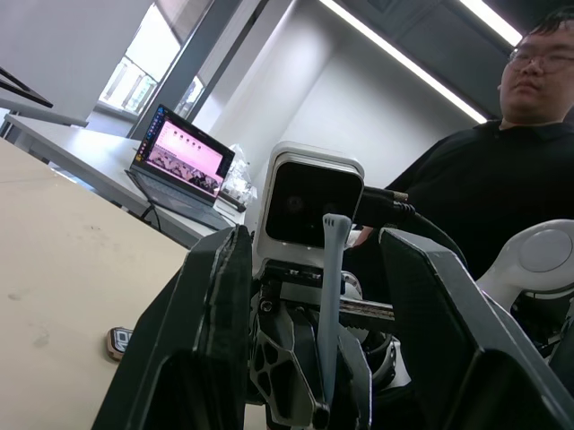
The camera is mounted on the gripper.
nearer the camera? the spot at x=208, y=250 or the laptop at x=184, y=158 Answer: spot at x=208, y=250
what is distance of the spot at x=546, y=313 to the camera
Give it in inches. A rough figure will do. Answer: 10
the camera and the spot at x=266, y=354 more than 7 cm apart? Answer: Yes
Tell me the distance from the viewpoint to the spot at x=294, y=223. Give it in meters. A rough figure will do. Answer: 0.17
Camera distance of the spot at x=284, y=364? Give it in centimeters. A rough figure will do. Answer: 10
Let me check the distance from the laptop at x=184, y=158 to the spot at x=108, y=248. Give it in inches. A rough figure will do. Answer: 37
